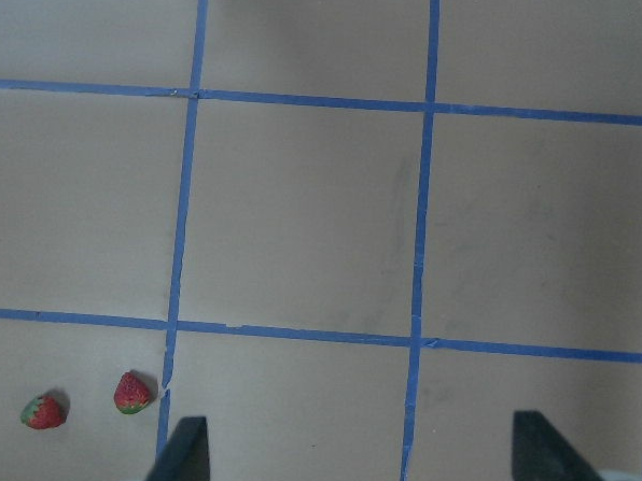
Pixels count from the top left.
In camera coordinates, the spot at pixel (403, 471) has a depth of 19 in.
The z-distance from the camera to the spot at pixel (592, 11) is 20 in.
From the viewpoint of this photo, the spot at pixel (252, 470) is 19 in away.
A string stretched from the spot at pixel (105, 383) to the spot at pixel (592, 11) would measure 24 in.
The depth of the spot at pixel (167, 422) is 20 in.
Measured point to point, the spot at pixel (167, 422) and the spot at pixel (399, 59) are 17 in apart.
The spot at pixel (37, 14) appears at a camera distance of 20 in.
